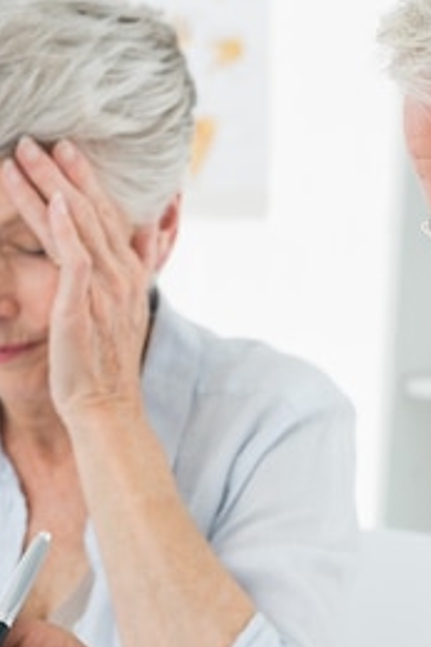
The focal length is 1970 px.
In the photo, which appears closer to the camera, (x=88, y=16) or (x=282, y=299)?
(x=88, y=16)

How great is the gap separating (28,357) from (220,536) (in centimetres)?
21

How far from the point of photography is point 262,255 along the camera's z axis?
2425 mm

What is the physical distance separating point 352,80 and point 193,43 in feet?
0.69

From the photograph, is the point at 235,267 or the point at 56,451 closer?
the point at 56,451

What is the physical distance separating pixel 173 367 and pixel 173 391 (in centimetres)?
2

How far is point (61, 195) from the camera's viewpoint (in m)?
1.54

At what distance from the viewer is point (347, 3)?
234 cm

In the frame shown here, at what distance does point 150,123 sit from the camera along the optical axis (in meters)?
1.58

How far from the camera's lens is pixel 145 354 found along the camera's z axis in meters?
1.66

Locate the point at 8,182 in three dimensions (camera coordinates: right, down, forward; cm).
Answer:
(-16, -11, 154)

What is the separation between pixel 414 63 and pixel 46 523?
65 cm

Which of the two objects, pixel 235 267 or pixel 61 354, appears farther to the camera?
pixel 235 267

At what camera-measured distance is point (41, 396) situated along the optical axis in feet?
5.33

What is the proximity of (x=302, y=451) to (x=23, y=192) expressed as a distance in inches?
11.9

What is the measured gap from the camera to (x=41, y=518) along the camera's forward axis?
5.29 feet

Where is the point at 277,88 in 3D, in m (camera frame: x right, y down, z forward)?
(0.07, -0.28, 2.40)

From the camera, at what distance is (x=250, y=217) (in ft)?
7.90

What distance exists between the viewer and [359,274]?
2.35 meters

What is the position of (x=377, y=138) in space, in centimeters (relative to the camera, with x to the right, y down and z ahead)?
(19, -22, 231)

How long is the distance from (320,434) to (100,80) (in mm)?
332
